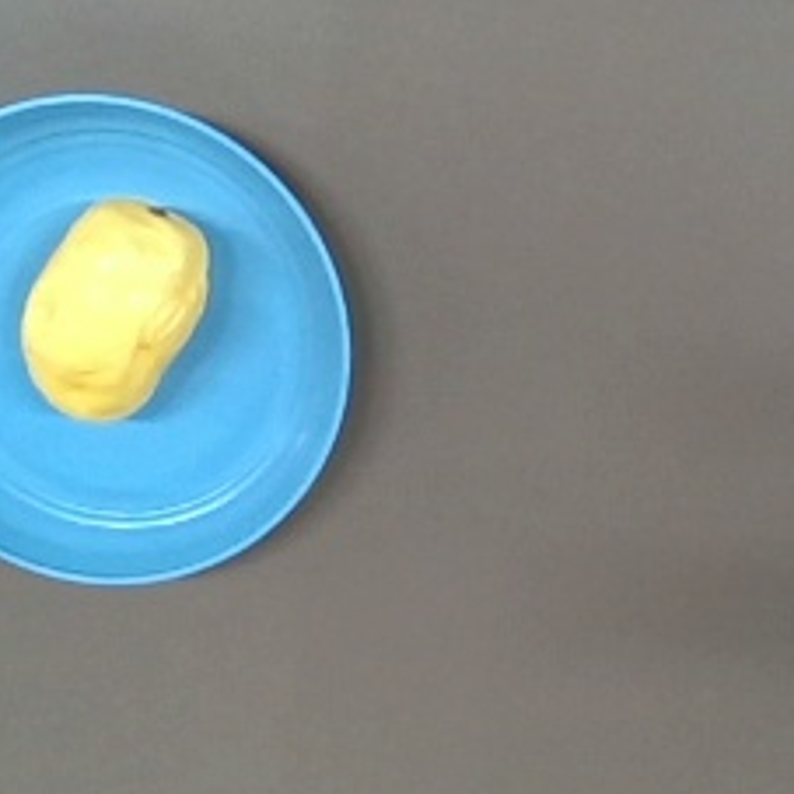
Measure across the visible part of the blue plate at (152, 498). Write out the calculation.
True size ≈ 19.9 cm
Edges: (99, 96), (99, 582)
Size in pixels = 582 − 96 = 486 px
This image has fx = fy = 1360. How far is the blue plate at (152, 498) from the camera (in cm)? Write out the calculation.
Distance = focal length × true size / size in pixels = 1360 × 19.9 / 486 = 55.7 cm
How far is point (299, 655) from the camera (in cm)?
59.4
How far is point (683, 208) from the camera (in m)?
0.549
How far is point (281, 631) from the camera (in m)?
0.591
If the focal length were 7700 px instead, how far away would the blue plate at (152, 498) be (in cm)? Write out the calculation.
Distance = focal length × true size / size in pixels = 7700 × 19.9 / 486 = 315.3 cm
